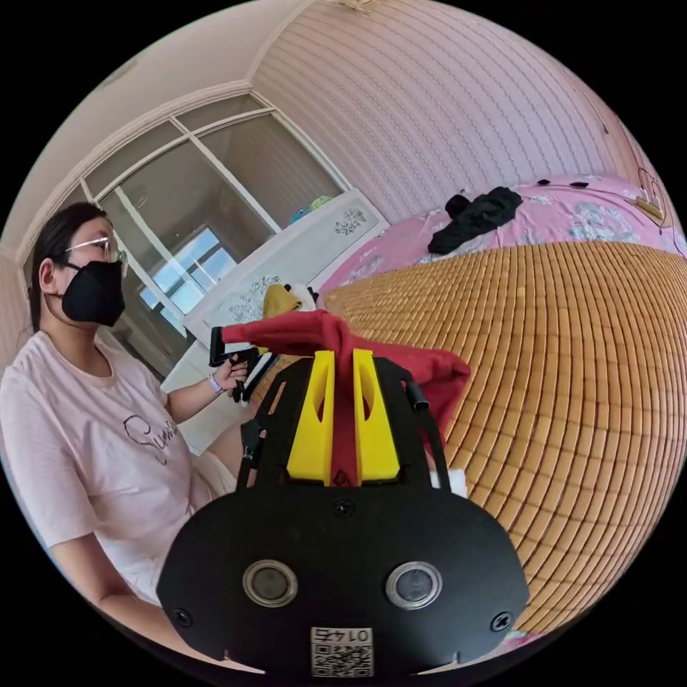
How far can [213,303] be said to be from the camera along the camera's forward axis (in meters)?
1.174

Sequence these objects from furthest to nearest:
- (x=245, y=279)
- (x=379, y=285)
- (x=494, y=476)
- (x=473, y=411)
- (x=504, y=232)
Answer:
1. (x=245, y=279)
2. (x=379, y=285)
3. (x=504, y=232)
4. (x=473, y=411)
5. (x=494, y=476)

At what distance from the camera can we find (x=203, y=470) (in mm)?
450

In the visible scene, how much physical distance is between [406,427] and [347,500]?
36 millimetres

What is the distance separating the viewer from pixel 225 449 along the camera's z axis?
0.569 meters

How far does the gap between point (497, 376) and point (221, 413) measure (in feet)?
5.453

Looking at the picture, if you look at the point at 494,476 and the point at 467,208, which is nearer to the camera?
the point at 494,476

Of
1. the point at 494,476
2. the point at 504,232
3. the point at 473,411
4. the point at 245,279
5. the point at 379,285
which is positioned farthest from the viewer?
the point at 245,279

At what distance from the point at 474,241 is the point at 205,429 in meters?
2.034

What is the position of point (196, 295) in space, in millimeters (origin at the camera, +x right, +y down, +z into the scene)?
(-1080, -396, 1198)

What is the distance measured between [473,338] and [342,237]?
1.606 m

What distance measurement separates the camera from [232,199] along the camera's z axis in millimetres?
1252

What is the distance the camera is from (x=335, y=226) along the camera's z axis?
159.5cm

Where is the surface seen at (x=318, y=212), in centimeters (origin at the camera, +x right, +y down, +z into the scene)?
(-22.6, -121.2, 151.4)

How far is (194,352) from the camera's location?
1231 millimetres

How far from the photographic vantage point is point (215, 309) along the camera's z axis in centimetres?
118.3

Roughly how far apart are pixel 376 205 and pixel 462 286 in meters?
1.819

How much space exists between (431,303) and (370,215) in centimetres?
170.5

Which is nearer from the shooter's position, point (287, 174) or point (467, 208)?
point (467, 208)

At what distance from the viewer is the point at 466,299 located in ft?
1.568

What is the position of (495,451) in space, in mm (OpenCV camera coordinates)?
(219, 147, 220)

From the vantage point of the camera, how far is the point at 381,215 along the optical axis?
1827mm

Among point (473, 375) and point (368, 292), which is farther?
point (368, 292)
